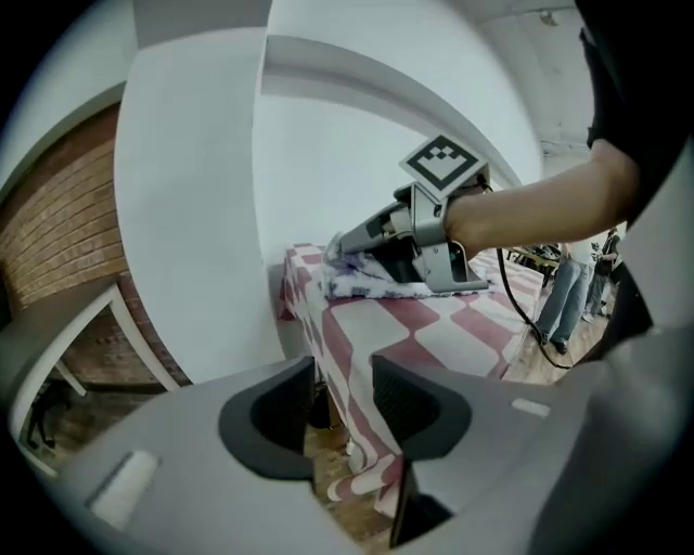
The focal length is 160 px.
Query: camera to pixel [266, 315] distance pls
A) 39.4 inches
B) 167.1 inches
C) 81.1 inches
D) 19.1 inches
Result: D
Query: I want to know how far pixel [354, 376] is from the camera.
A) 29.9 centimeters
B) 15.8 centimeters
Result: B
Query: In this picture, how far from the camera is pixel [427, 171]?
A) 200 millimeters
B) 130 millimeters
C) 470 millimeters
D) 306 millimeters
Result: B
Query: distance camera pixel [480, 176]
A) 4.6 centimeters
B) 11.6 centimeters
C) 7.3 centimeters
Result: B
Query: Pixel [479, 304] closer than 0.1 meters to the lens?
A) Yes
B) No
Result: B
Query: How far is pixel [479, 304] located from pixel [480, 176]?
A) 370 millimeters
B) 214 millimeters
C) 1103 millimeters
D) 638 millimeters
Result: B
